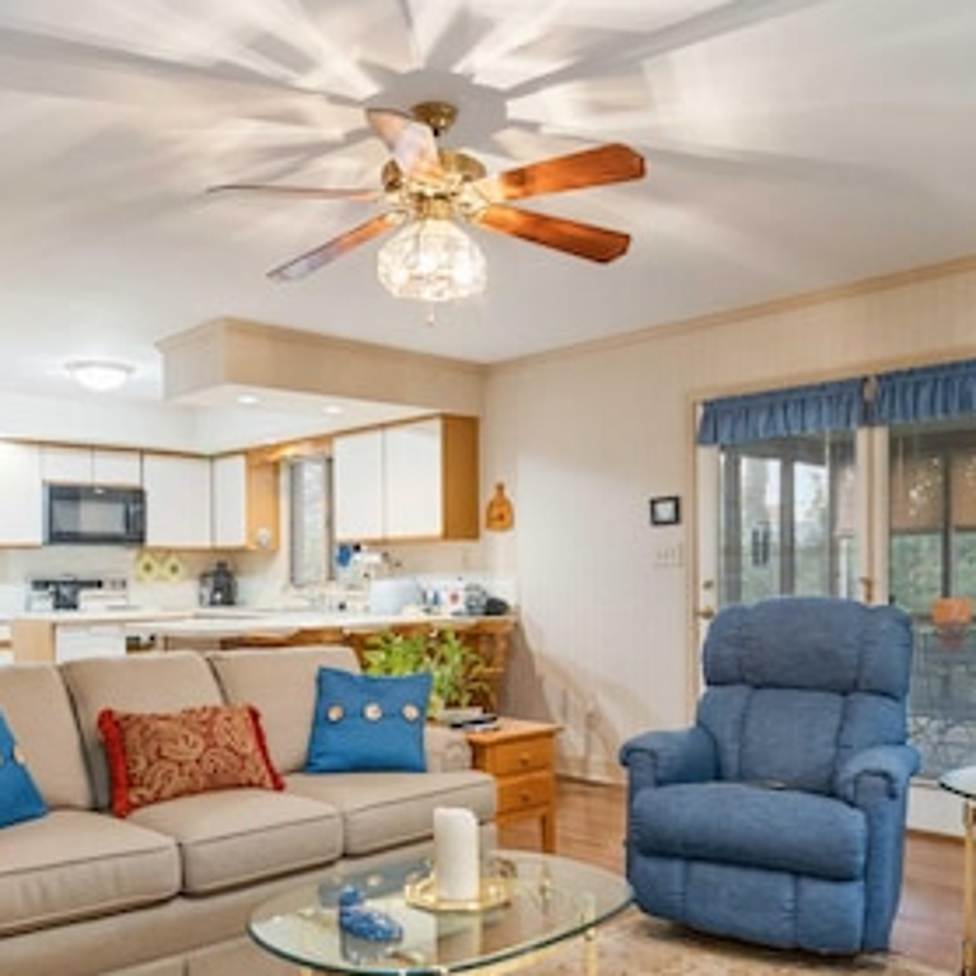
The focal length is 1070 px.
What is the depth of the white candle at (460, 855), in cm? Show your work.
Endpoints: (457, 807), (457, 904)
Physical size ≈ 23.9 cm
Apparent size = 904 - 807 = 97 px
Depth = focal length × physical size / apparent size = 1070 × 23.9 / 97 = 263.6 cm
